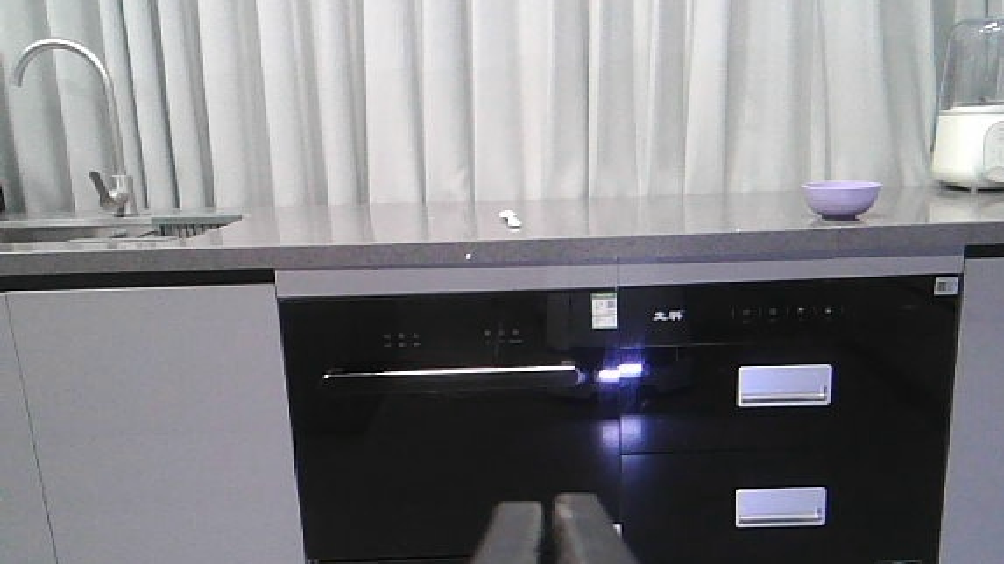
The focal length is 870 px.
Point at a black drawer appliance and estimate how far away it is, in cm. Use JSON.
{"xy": [784, 428], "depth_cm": 155.1}
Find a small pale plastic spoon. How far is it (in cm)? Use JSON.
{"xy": [510, 219], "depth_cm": 164.9}
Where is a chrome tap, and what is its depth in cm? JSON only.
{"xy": [120, 188], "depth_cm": 189.7}
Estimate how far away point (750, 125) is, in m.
2.04
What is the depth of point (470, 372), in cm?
151.3
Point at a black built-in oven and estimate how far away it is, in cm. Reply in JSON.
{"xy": [438, 447], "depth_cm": 154.9}
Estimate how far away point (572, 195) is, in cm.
206.0
